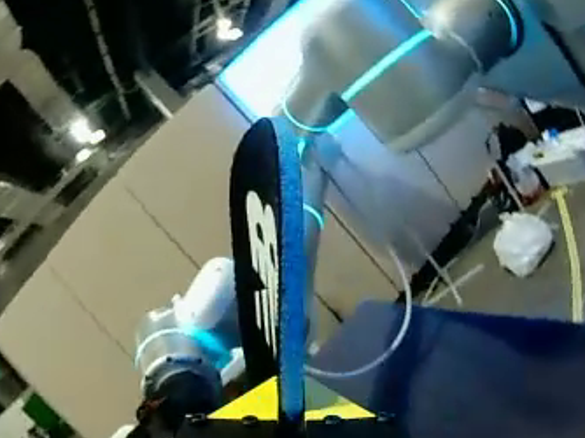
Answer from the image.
(1) Please determine whether pixel (345, 428) is closer to the camera than pixel (486, 16). (Y/N)
Solution: Y.
(2) What's the length of the vector from pixel (251, 102) to pixel (486, 16)? Give it in m. Reply in plain English.
Solution: The segment joining pixel (251, 102) and pixel (486, 16) has a length of 1.66 m.
(3) How far into the scene is pixel (549, 288), counting from the camera? Give it in m. Reply in plain English.
Solution: The camera's distance to pixel (549, 288) comes out to 1.43 m.
